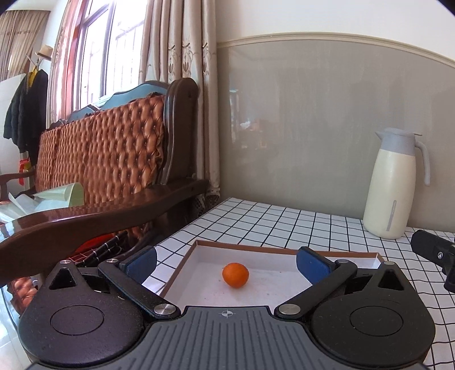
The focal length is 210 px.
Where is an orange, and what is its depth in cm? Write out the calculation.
Pixel: (235, 275)
Edges: (226, 283), (244, 265)
Span in the image = √((244 - 226)² + (283 - 265)²) = 25 px
Physical span ≈ 3.8 cm
Distance = focal length · physical span / span in the image = 210 · 3.8 / 25 = 31.9 cm
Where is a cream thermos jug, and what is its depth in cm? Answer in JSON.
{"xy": [394, 185], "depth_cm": 38.7}
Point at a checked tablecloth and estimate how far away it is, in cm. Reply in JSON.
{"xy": [270, 222], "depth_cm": 53.8}
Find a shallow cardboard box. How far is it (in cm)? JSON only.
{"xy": [256, 250], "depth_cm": 34.1}
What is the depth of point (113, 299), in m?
0.06
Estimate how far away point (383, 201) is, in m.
0.41
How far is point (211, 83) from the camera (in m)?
0.63
